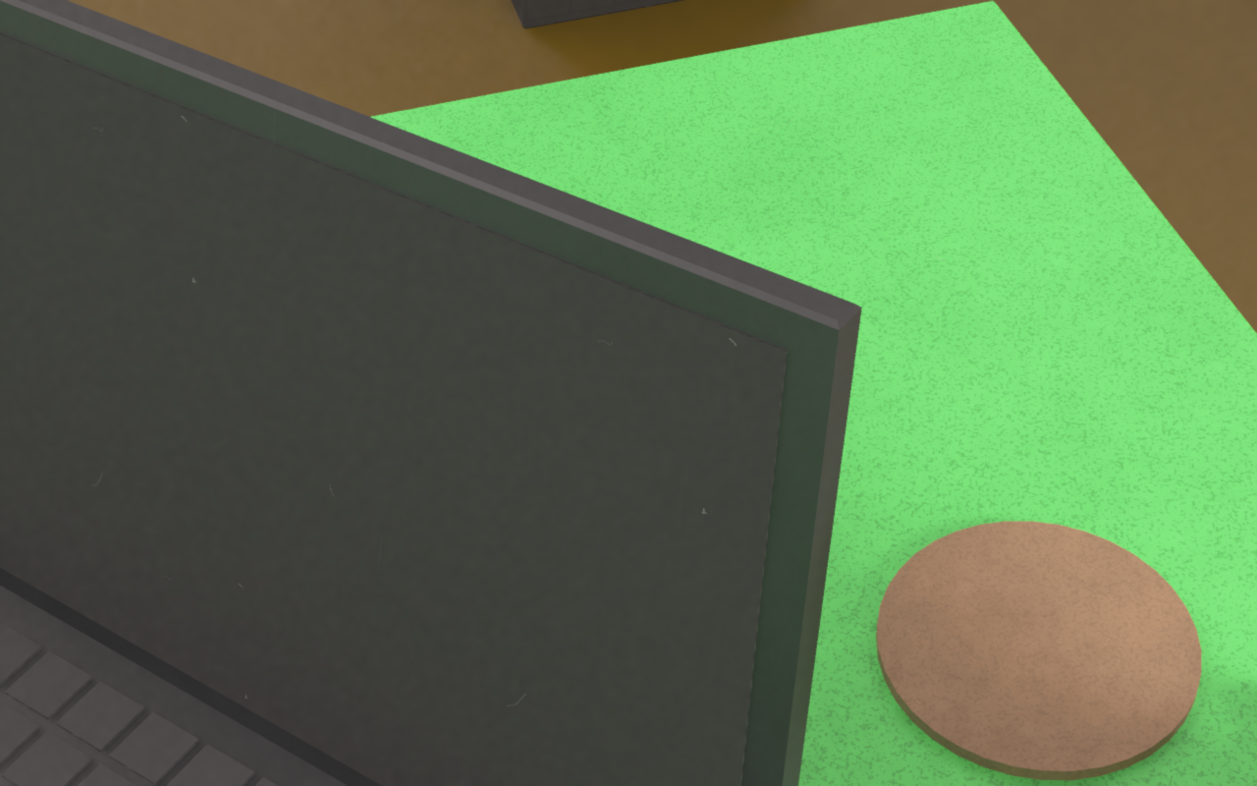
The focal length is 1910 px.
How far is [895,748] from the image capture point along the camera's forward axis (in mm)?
496

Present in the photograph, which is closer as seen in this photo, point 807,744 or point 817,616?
point 817,616

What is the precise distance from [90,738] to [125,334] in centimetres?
12.0

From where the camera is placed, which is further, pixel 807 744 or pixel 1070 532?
pixel 1070 532

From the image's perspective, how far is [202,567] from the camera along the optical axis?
18.26 inches

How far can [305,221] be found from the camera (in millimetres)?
375

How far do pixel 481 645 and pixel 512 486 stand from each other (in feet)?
0.164

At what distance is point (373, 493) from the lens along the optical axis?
40.9cm

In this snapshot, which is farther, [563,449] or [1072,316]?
[1072,316]

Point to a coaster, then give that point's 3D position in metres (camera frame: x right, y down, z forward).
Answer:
(1038, 650), at (0.110, 0.069, 0.513)

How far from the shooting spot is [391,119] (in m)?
0.707

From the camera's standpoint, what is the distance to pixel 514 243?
0.345 m

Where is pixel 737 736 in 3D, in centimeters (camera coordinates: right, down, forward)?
(2.2, 6.8, 38.1)

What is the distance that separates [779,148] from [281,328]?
0.324 meters

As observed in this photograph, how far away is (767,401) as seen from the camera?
1.082 feet

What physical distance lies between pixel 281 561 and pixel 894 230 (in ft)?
0.935

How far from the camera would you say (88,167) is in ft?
1.335

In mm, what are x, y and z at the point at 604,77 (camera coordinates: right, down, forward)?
(-9, -119, 723)
